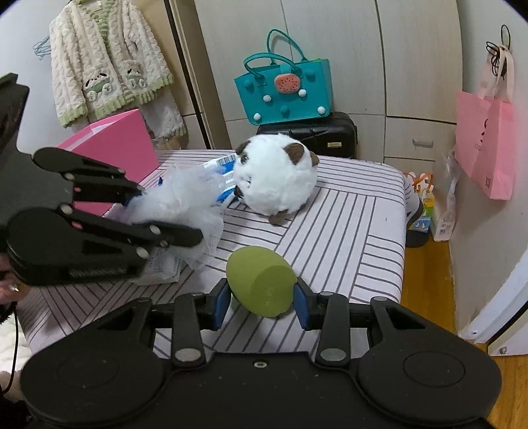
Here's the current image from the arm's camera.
What gripper opening do I need for the white plush near [276, 183] (millimeters)? Return JSON.

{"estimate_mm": 72}

What gripper opening do I need for the green egg-shaped sponge near [261, 279] (millimeters)? Return JSON.

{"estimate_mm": 48}

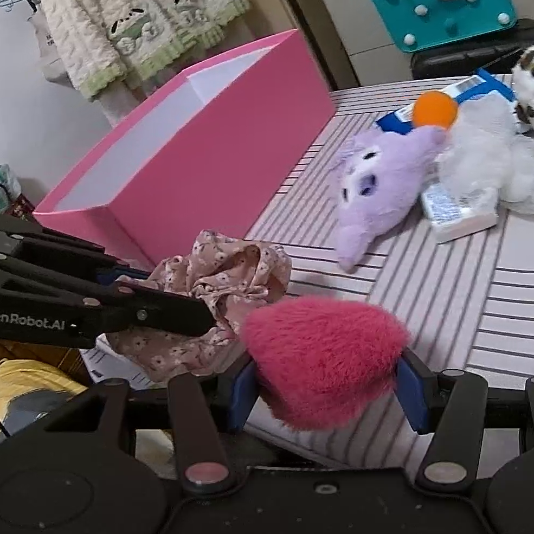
What gripper opening do I need for the pink puff near [327, 355] (millimeters)? Return JSON.

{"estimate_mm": 57}

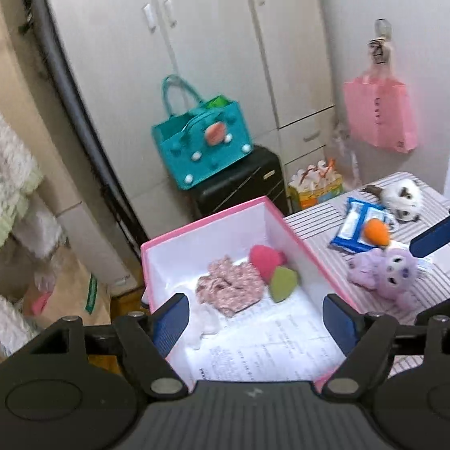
What gripper opening do I need for the green sponge near [282, 285] (millimeters)? Return JSON.

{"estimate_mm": 36}

